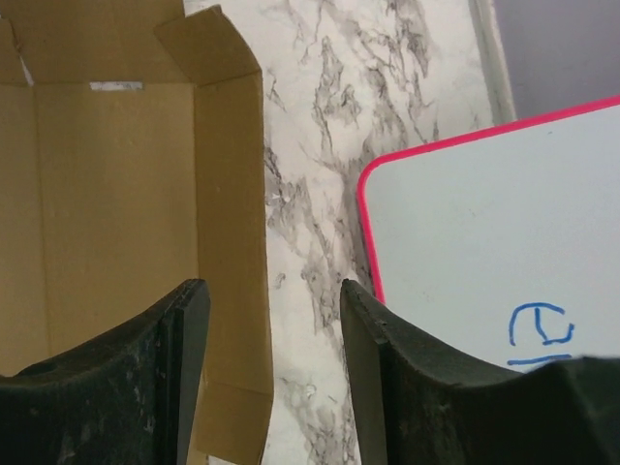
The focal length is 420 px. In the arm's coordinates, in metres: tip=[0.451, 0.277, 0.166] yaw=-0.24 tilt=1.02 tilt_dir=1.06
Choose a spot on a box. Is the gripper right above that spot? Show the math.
Box: at (69, 194)
Where the gripper would land: (195, 281)
Gap right in the picture ~ -0.077 m
Gap up in the picture ~ 0.051 m
Picture right, in the arm's axes = (cos(yaw), sin(yaw)) = (cos(-0.24), sin(-0.24)) = (0.971, -0.238)
Picture up, in the arm's axes = (-sin(yaw), cos(yaw)) = (0.238, 0.971)
Move = gap right * picture right + gap up * picture up = -0.077 * (0.971, -0.238) + 0.051 * (0.238, 0.971) = (-0.063, 0.068) m
Target = tip + move = (0.451, 0.277) + (-0.063, 0.068) = (0.388, 0.345) m
Length of the move = sqrt((-0.063)**2 + 0.068**2) = 0.093 m
Lined up (within 0.02 m)? 0.093 >= 0.02, so no
